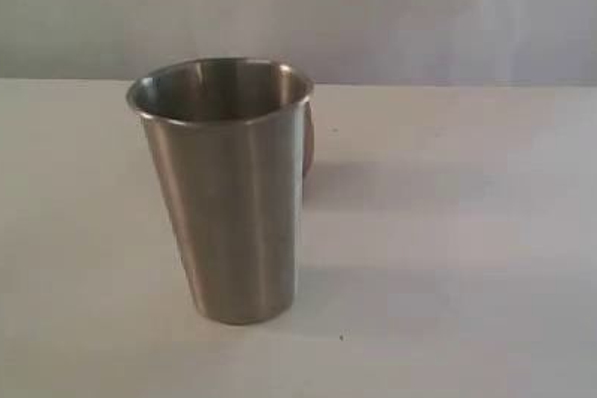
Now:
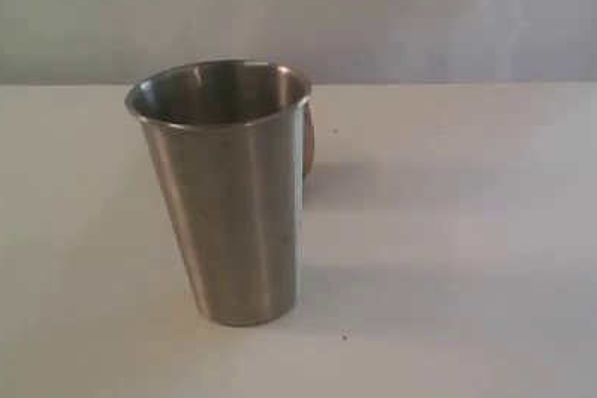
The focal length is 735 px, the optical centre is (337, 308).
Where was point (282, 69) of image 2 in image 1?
[283, 68]
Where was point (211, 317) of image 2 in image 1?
[208, 315]
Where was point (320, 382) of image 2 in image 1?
[316, 382]
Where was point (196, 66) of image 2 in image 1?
[198, 63]
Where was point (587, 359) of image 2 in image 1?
[583, 364]
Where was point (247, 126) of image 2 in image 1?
[248, 124]
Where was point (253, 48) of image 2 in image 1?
[255, 46]
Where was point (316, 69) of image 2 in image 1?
[317, 69]
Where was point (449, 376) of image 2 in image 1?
[445, 378]
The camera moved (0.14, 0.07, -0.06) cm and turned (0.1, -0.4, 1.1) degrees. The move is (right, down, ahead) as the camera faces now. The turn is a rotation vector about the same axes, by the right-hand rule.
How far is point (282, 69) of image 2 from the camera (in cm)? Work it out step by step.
Same point in image 1: (283, 68)
Lens distortion: small
Without the rotation = (283, 68) rotated by (-0.1, 0.4, -1.1) degrees = (284, 71)
Parallax in x = 284 - 282 = 2 px, too small to triangulate
Depth by eye ≈ 38.1 cm
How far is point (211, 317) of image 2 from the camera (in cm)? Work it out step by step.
Same point in image 1: (208, 315)
Lens distortion: small
Without the rotation = (208, 315) rotated by (-0.1, 0.4, -1.1) degrees = (213, 319)
Parallax in x = 213 - 211 = 2 px, too small to triangulate
Depth by eye ≈ 41.0 cm
